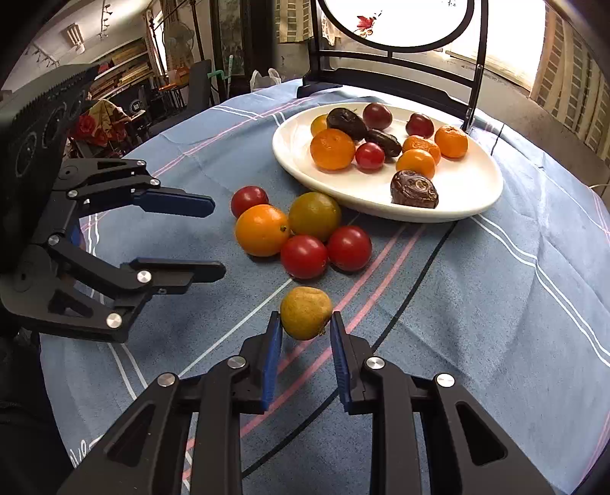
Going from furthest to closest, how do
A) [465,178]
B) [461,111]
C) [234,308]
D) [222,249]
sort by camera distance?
[461,111] > [465,178] > [222,249] > [234,308]

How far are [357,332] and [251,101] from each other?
0.48 meters

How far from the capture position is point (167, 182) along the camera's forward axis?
0.25m

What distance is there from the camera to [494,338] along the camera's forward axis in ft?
0.39

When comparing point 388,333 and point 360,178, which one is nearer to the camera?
point 388,333

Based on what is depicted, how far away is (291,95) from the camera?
1.408 feet

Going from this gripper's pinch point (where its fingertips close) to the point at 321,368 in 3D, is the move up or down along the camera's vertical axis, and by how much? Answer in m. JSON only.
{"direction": "down", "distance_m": 0.027}

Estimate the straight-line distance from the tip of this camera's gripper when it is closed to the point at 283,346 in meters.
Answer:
0.02

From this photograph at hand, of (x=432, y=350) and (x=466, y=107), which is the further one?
(x=466, y=107)

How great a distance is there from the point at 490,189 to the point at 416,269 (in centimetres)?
12.6

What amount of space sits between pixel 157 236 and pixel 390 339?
219 millimetres

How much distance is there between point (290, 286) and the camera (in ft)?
0.52

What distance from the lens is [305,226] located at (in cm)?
16.0

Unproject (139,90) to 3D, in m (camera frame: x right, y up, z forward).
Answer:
(-2.789, 2.815, 2.378)

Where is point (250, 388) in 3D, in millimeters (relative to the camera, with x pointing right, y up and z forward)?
(-19, -44, 69)

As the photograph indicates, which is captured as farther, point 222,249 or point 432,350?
point 222,249

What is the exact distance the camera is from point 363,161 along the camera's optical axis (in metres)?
0.21

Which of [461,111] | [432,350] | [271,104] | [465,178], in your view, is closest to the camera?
[432,350]

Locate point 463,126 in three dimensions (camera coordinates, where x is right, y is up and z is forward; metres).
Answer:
(0.251, 0.211, 0.268)

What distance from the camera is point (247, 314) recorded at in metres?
0.15

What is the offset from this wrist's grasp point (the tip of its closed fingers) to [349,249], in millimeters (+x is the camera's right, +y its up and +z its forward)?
(26, 43, 18)

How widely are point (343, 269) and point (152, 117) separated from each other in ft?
14.28

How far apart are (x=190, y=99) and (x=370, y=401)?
7.703ft

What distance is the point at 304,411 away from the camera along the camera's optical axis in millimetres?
111

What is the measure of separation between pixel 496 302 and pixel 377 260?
0.342 feet

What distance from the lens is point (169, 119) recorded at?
1.51m

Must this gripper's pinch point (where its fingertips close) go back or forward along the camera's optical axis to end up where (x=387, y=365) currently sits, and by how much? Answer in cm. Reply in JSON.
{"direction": "back", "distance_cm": 5.4}
